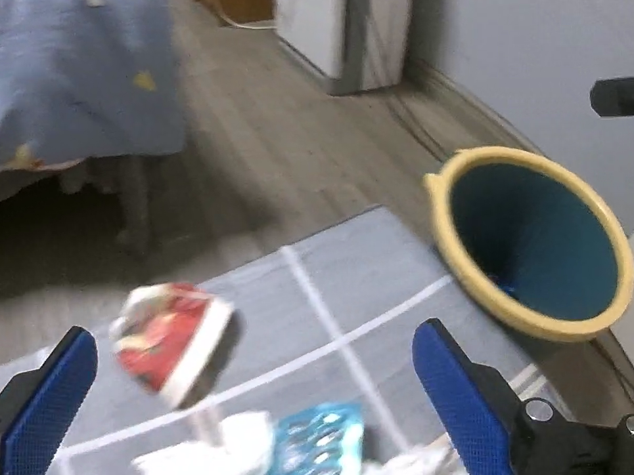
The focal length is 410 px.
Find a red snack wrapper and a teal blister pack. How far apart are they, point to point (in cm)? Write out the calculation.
Red snack wrapper: at (171, 348), depth ≈ 29.9 cm
Teal blister pack: at (313, 466), depth ≈ 22.2 cm
Offset across the image ≈ 11.7 cm
Depth offset = 29.9 - 22.2 = 7.7 cm
Straight-line distance = √(offset across the image² + depth offset²) = √(11.7² + 7.7²) = 14.0 cm
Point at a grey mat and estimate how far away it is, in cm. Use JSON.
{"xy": [322, 283], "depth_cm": 35.9}
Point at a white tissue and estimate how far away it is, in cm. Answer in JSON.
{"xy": [217, 466], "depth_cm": 24.2}
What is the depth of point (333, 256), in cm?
37.7
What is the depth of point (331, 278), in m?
0.36
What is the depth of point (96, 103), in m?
0.50
